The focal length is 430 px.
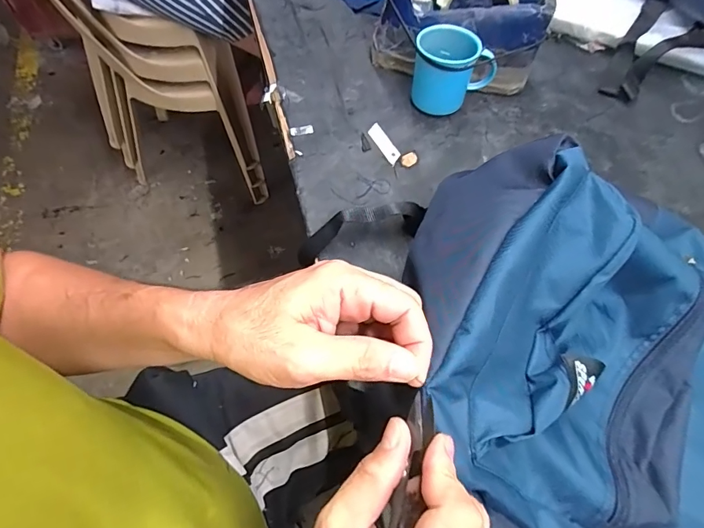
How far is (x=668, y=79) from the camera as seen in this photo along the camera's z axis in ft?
2.063

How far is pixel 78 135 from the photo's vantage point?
60.75 inches

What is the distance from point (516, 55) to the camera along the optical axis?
0.534m

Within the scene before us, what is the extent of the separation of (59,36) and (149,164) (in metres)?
0.678

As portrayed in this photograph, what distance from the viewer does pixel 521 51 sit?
52.7 centimetres

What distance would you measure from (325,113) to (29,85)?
5.482 ft

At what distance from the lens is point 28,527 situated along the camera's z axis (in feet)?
0.658

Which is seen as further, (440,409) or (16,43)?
(16,43)

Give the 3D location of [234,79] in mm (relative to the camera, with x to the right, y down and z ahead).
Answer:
(-285, -450, 1054)

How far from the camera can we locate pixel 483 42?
20.57 inches

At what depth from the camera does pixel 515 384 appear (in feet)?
0.999

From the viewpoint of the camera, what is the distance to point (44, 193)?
1.407 meters

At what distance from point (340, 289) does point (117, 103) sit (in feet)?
3.851

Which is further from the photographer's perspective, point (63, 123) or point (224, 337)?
point (63, 123)

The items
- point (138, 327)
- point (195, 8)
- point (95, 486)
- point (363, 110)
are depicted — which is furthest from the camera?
point (195, 8)

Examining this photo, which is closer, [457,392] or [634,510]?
[457,392]

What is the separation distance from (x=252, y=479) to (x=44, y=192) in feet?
4.548

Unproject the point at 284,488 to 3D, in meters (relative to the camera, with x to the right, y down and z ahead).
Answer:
(-0.073, 0.243, 0.468)

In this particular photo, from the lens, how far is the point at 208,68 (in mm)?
1015

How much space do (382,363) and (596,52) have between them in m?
0.637

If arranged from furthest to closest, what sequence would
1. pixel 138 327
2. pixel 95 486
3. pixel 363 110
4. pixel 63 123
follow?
pixel 63 123
pixel 363 110
pixel 138 327
pixel 95 486

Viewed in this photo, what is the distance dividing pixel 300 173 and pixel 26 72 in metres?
1.786

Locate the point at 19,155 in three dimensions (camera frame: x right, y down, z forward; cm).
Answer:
(-116.2, -38.0, 151.7)
